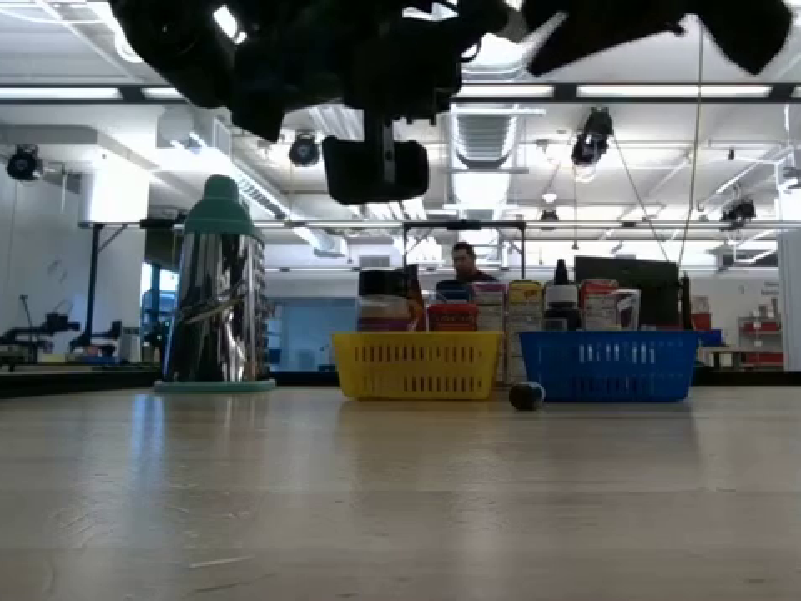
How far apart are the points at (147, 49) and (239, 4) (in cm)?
6.7
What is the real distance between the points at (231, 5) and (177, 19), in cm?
3.5
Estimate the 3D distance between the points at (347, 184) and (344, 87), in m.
0.06
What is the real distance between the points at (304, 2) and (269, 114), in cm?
8.0
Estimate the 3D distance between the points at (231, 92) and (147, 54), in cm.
6.0
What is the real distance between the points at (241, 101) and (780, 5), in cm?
32.9
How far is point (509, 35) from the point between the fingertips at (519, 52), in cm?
1.4
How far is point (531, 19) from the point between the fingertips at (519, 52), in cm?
2.0
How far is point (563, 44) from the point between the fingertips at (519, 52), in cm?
3.2
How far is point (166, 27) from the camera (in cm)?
34.9
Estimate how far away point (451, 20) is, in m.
0.27
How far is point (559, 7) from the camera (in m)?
0.31
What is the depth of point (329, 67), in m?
0.31
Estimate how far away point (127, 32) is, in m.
0.36
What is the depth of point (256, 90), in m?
0.37
